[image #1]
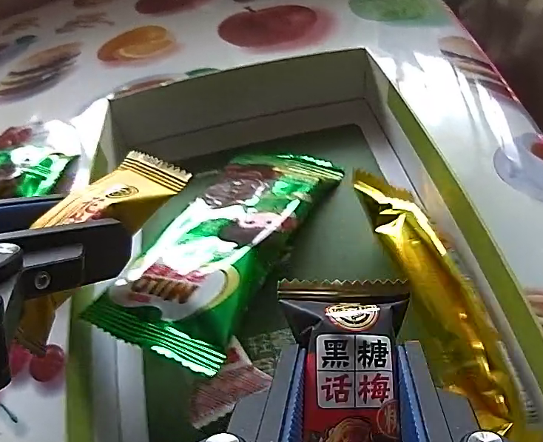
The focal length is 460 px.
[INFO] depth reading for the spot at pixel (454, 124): 23 cm
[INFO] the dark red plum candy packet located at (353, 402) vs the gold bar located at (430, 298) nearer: the dark red plum candy packet
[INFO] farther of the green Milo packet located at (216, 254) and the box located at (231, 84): the box
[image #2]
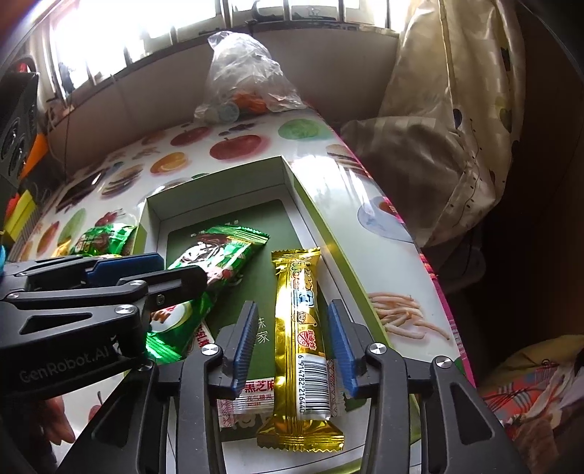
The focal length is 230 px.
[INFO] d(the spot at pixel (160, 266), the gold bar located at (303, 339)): 11 cm
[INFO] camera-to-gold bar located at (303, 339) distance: 10 cm
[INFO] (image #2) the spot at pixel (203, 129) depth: 39 cm
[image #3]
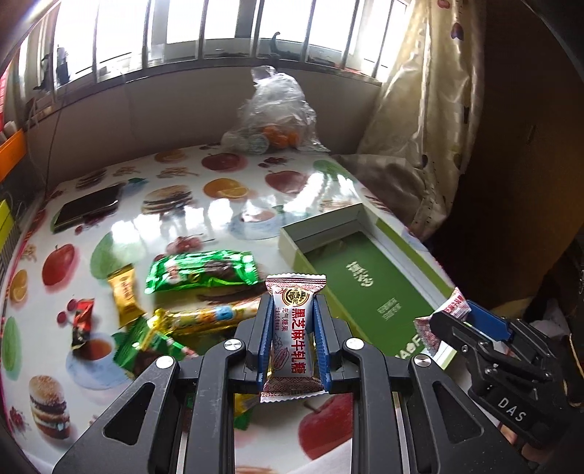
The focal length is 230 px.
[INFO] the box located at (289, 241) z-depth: 25 cm
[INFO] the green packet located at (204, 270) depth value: 23 cm
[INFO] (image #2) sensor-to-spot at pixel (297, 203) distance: 20 cm
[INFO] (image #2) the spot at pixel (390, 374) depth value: 6 cm
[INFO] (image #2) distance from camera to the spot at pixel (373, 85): 45 cm
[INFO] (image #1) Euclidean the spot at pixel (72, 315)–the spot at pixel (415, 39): 28 cm
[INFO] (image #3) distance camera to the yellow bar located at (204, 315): 19 cm
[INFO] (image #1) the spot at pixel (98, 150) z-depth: 21 cm
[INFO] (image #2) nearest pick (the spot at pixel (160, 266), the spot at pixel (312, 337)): the spot at pixel (312, 337)
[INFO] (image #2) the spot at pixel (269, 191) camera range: 22 cm
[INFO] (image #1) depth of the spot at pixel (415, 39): 30 cm
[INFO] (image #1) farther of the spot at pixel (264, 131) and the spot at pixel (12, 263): the spot at pixel (264, 131)
